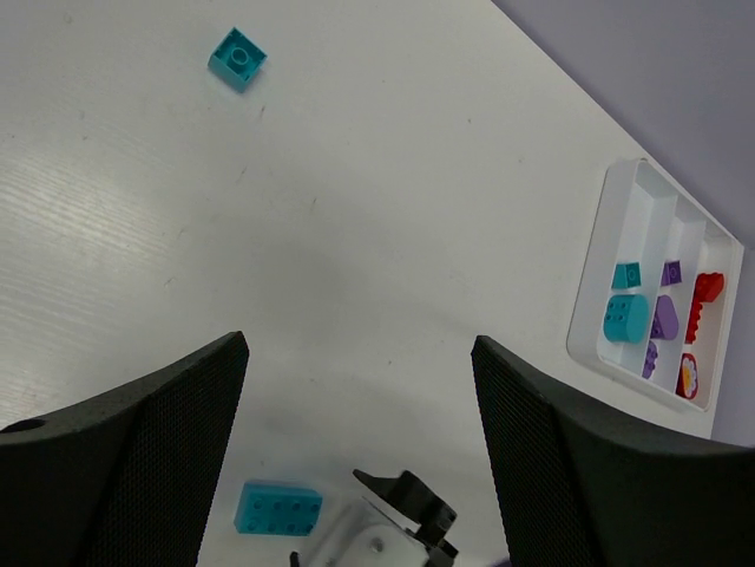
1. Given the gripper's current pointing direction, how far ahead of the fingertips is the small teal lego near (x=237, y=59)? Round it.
About 29 centimeters
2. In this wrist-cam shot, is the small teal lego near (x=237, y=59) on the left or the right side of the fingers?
Left
